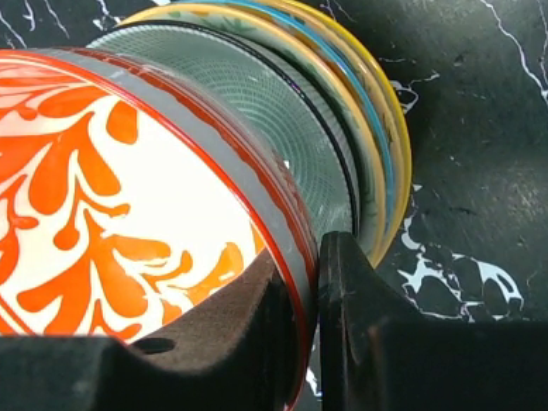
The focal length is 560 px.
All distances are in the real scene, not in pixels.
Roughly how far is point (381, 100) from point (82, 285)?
111 millimetres

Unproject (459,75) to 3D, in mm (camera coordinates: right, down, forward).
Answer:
(79, -55, 226)

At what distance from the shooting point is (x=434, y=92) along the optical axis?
0.768 ft

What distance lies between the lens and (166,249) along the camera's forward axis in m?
0.18

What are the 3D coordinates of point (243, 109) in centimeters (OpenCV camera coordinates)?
(-0.8, -2.5, 14.3)

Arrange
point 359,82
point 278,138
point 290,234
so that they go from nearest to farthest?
point 290,234
point 278,138
point 359,82

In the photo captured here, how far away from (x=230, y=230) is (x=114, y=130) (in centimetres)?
4.5

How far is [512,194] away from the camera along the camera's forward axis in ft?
0.77

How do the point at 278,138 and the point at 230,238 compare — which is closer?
the point at 278,138

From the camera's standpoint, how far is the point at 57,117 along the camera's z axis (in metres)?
0.16

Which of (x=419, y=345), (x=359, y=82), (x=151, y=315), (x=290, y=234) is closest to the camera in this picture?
(x=419, y=345)

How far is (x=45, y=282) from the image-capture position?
0.18 metres

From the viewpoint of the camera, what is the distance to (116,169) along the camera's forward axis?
176 millimetres

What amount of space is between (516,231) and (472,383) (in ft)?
0.76

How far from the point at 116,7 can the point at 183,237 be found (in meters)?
0.17

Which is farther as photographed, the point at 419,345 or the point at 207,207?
the point at 207,207

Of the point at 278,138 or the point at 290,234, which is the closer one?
the point at 290,234

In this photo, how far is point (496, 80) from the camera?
22.1 cm

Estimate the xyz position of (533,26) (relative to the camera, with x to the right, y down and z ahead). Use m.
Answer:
(0.103, -0.072, 0.207)

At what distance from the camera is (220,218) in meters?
0.17

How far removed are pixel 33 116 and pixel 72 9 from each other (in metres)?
0.17

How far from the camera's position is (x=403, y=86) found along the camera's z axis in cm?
23.9

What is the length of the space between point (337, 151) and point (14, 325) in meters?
0.11
